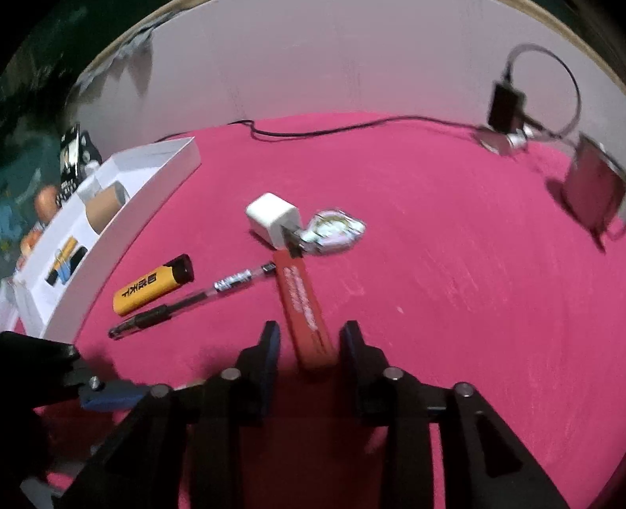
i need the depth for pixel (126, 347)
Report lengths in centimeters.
13.1 cm.
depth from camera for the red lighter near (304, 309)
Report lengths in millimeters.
129 mm.
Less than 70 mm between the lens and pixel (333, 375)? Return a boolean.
False
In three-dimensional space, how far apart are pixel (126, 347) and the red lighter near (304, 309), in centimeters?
13.9 cm.
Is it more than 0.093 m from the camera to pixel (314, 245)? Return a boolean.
True
